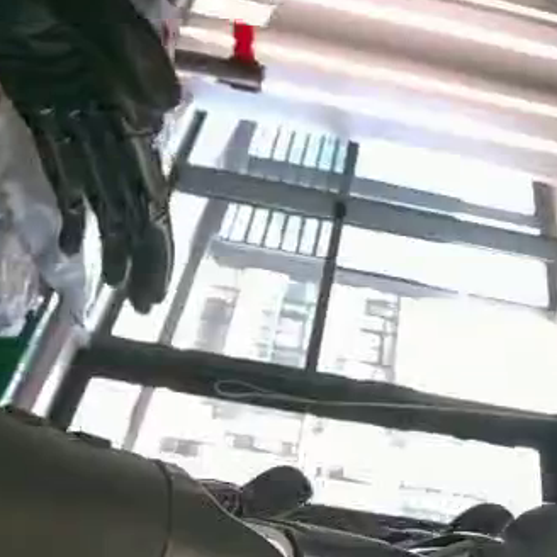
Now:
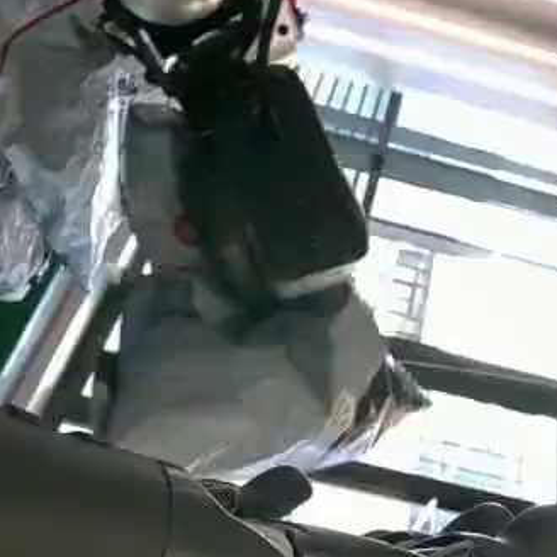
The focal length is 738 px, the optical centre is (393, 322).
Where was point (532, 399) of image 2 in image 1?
[510, 432]
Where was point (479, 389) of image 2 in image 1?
[457, 426]
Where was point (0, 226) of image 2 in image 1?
out of view
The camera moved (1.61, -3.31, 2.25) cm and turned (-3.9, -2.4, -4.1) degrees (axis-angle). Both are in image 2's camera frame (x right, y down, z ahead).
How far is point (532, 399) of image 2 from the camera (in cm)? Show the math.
Match in image 1: (510, 432)
Lens distortion: small
With the camera's turn undone = (510, 432) rotated by (3.9, 2.4, 4.1) degrees = (534, 391)
Disparity in y = 391 − 399 = -8 px, too small to triangulate
Depth ≈ 301.8 cm
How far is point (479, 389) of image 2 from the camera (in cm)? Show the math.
Match in image 1: (457, 426)
Lens distortion: small
With the camera's turn undone = (457, 426) rotated by (3.9, 2.4, 4.1) degrees = (482, 381)
Disparity in y = 381 − 389 = -8 px, too small to triangulate
Depth ≈ 302.5 cm
